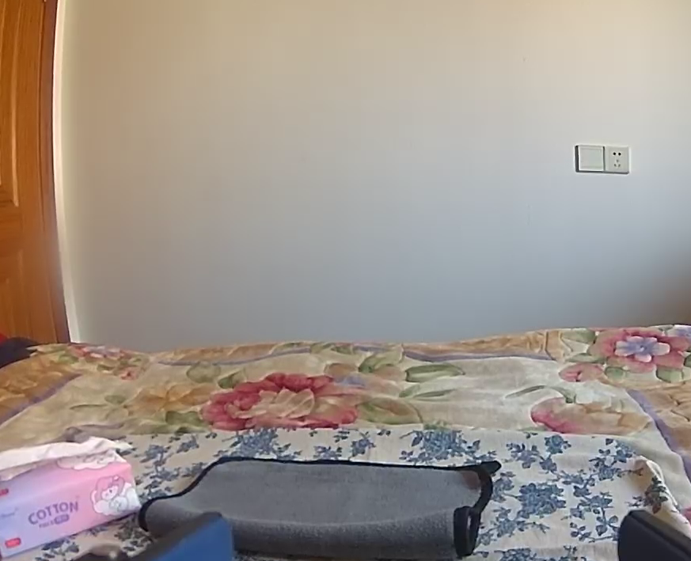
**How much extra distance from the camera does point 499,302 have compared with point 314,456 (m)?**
about 1.13 m

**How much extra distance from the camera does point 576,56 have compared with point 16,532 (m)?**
about 1.20 m

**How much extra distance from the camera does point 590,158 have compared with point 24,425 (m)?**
about 0.87 m

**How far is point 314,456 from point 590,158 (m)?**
about 1.41 m

